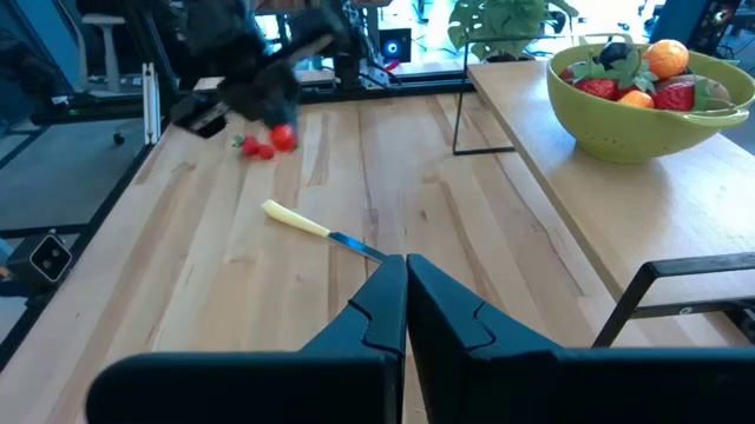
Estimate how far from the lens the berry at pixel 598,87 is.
298 mm from the camera.
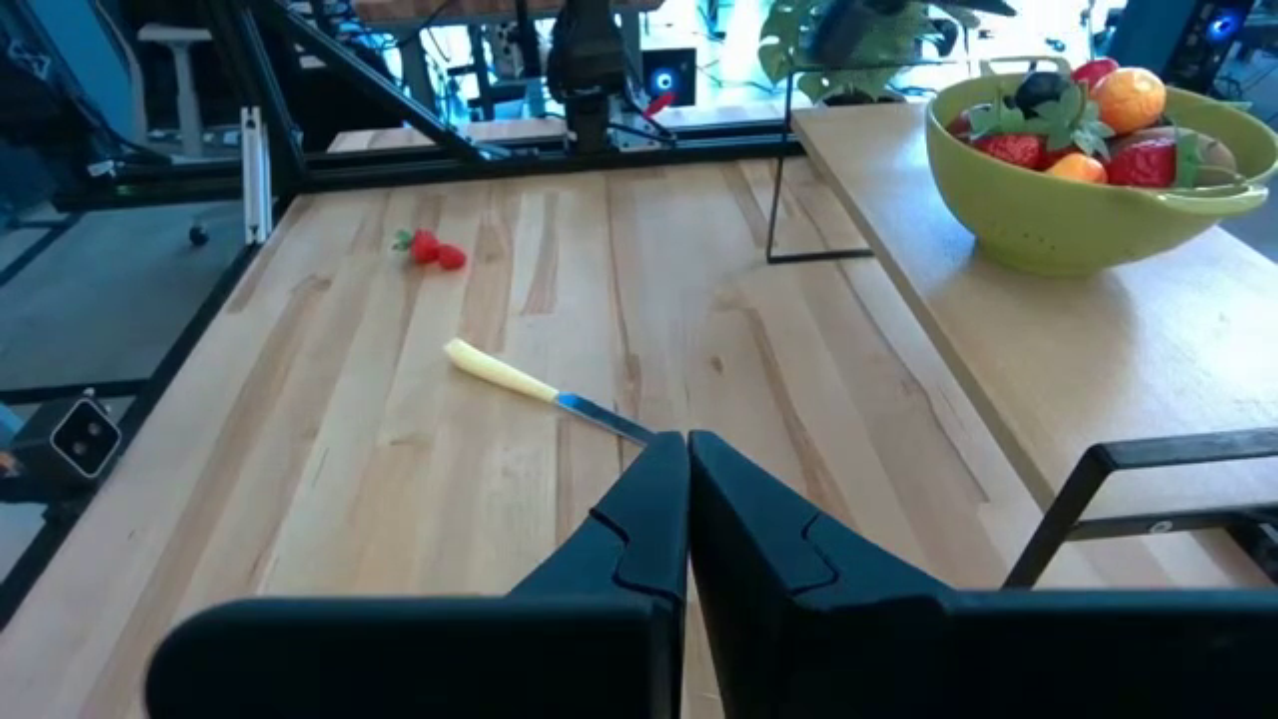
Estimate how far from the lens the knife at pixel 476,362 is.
513 mm from the camera.
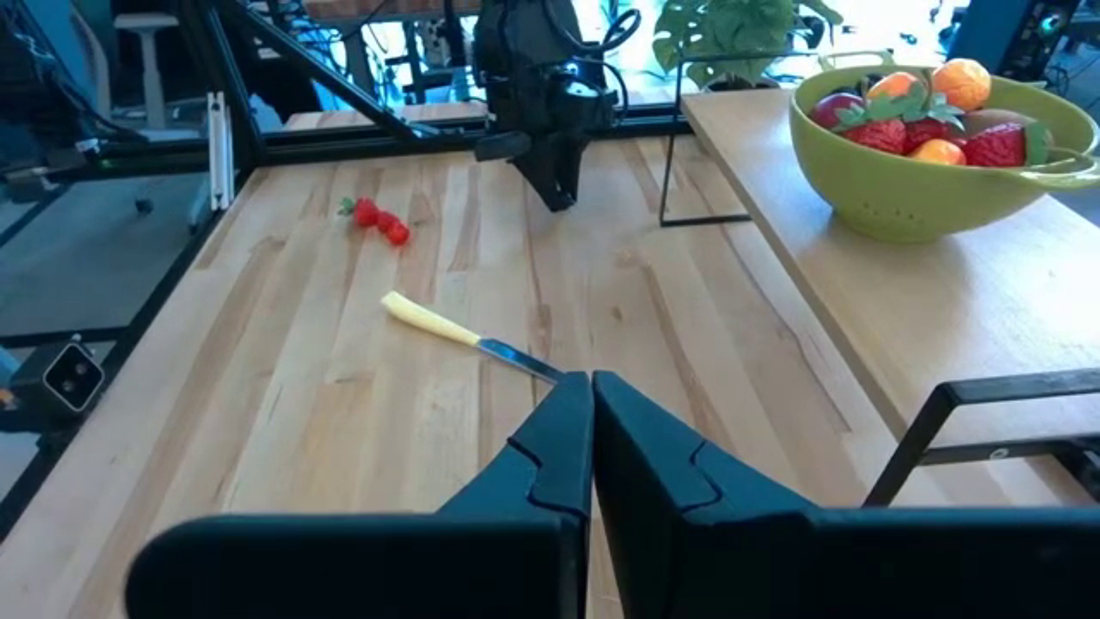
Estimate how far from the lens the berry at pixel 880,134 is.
298 mm from the camera.
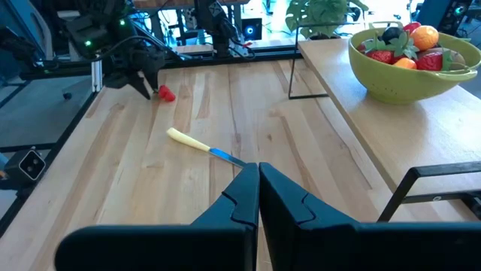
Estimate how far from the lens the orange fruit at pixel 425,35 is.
289 mm from the camera.
